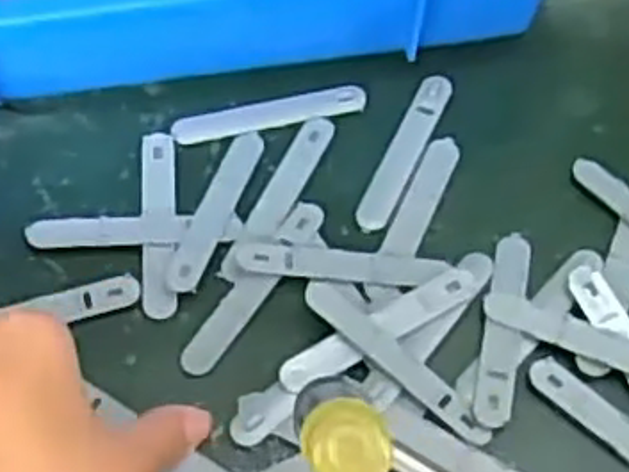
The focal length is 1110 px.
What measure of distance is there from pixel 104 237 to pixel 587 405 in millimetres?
222

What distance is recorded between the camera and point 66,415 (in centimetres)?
37.6

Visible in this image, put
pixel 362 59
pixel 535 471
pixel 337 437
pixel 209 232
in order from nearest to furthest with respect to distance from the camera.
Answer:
1. pixel 337 437
2. pixel 535 471
3. pixel 209 232
4. pixel 362 59

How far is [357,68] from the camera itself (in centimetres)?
54.7

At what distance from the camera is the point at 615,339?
47.4 centimetres

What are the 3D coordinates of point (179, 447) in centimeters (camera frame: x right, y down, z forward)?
(-5.4, 8.4, 43.6)

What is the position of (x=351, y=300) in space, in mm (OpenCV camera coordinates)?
(16, 28, 479)

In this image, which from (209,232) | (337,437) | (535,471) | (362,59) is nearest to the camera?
(337,437)

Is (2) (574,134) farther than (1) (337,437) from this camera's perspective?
Yes

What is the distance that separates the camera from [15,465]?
1.117ft

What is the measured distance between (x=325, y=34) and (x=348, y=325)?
155 mm

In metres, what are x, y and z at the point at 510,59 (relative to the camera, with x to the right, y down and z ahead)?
(0.097, -0.088, 0.556)

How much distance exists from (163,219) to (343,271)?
0.09 m

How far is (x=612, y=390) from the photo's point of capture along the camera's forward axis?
0.47 metres

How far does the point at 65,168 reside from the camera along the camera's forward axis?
20.42 inches

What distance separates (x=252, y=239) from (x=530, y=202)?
0.13 meters

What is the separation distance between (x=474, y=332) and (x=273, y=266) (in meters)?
0.09

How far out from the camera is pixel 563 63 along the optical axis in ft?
1.83

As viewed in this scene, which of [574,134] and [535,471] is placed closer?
[535,471]

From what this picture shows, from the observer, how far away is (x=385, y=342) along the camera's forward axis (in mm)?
468

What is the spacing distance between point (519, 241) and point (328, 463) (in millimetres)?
227

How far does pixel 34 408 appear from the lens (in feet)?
1.19
